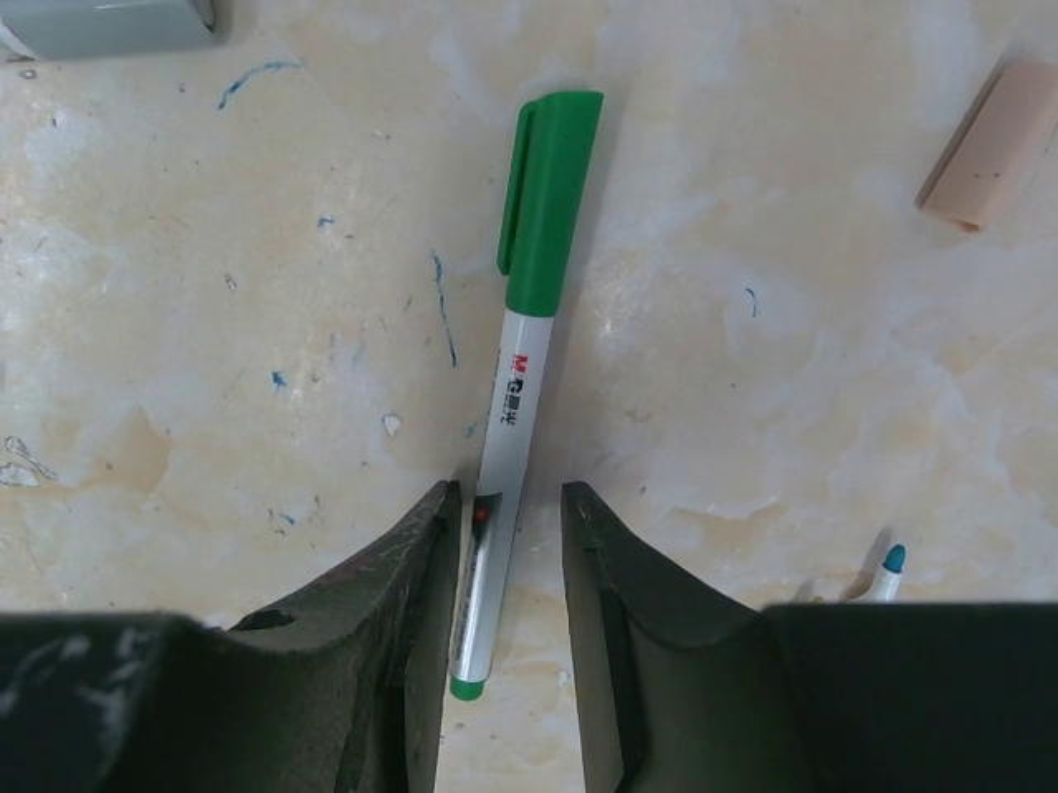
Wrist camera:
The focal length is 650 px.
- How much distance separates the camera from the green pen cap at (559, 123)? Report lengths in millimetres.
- about 114 millimetres
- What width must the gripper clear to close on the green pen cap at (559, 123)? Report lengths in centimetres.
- about 1.5 centimetres
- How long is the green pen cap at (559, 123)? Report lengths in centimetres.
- about 4.0 centimetres
